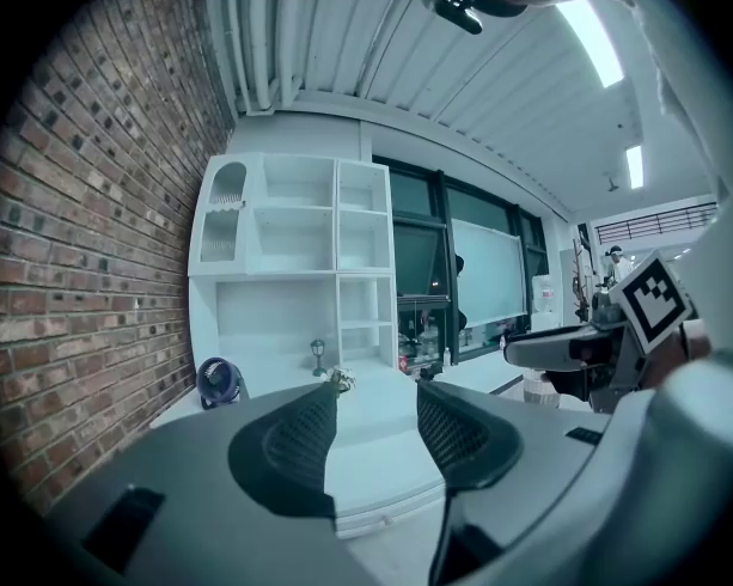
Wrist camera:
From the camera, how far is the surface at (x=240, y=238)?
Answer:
approx. 71.5 centimetres
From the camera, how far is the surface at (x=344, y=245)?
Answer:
approx. 109.8 centimetres
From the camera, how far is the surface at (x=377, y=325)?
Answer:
approx. 87.9 centimetres
